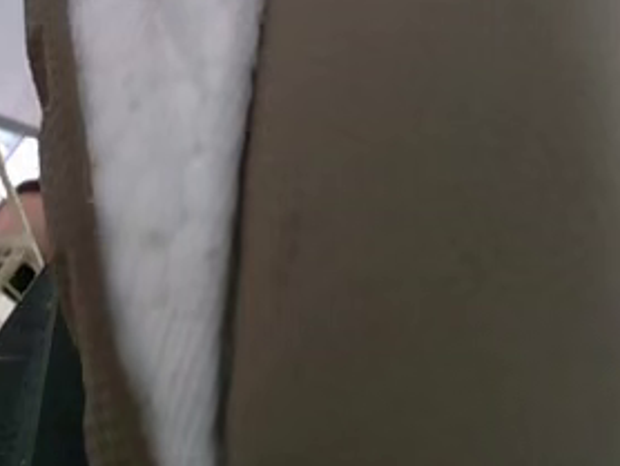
i need the depth for the spot at (534, 206)
Give it in centimeters. -> 5.8 cm.
depth from camera for the spot at (139, 226)
Give it in centimeters. -> 6.0 cm.
From where this photo was taken, how far away is the spot at (137, 61) (centimeters)? -> 6.1 cm.
What's the depth to the spot at (556, 293) (centimeters)? -> 5.7 cm.
Checking: how far is the spot at (333, 395) from my camera right now (centimeters)? -> 5.7 cm.
Work out how far the spot at (378, 322) is from the camera's viewpoint. Give it in centimeters. -> 5.7 cm.
does the spot at (493, 284) sit further than 10 cm away from the lens
True or false? -> False.
